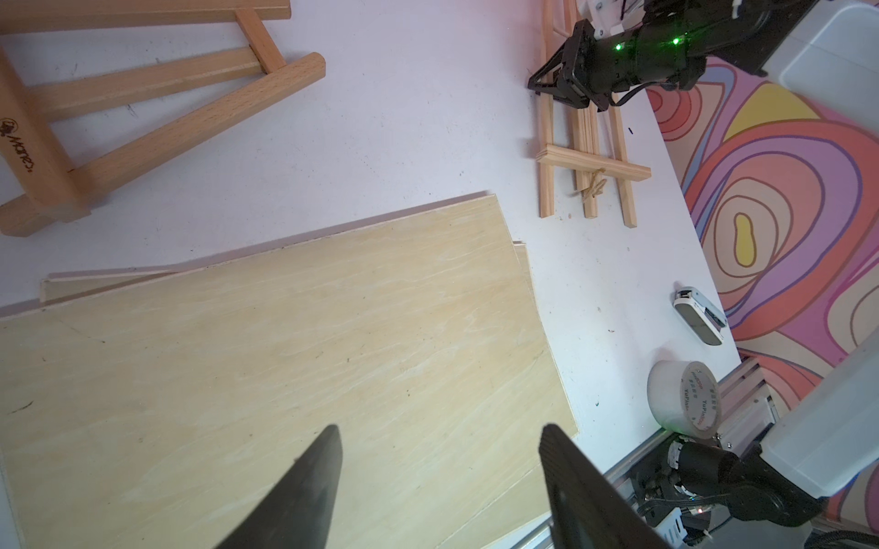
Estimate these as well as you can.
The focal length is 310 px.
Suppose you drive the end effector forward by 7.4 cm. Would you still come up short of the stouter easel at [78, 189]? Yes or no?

yes

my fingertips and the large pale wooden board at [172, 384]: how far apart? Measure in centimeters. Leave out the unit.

25.6

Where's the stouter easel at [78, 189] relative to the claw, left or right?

left

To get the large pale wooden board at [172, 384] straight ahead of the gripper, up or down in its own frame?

down

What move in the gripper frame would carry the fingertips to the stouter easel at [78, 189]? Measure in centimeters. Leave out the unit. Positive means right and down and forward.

[-26.3, -3.6, 16.1]

